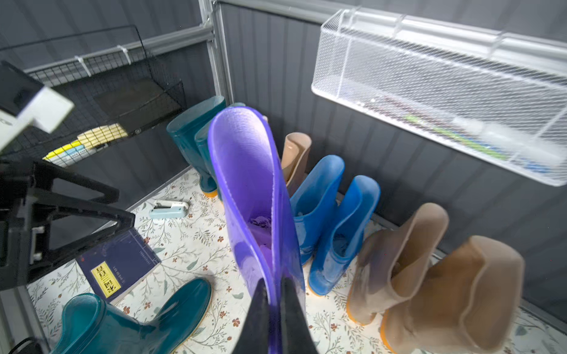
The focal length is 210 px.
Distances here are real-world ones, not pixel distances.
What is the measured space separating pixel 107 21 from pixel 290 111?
1.611 ft

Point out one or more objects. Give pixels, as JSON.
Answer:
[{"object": "purple boot", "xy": [247, 171]}]

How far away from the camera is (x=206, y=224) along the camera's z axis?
0.61 metres

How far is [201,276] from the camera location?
0.52 m

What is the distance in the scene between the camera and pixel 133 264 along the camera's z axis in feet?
1.68

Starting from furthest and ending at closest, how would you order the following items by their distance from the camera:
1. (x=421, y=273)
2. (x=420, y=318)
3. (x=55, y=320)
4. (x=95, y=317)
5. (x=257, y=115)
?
(x=55, y=320), (x=420, y=318), (x=421, y=273), (x=95, y=317), (x=257, y=115)

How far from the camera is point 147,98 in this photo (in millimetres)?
494

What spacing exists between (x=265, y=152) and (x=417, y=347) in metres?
0.43

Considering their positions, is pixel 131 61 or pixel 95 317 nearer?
pixel 95 317

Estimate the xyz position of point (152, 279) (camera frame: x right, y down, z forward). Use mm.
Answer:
(-326, 238, 504)

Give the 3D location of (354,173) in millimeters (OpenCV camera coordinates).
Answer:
(219, -12, 640)

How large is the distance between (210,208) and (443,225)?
1.885 ft

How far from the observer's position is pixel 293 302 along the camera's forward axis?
7.7cm

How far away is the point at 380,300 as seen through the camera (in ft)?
1.02

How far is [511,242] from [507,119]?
1.135 feet

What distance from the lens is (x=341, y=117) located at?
1.853 feet

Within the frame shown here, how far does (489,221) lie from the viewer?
48.0cm

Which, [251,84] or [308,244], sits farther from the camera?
[251,84]
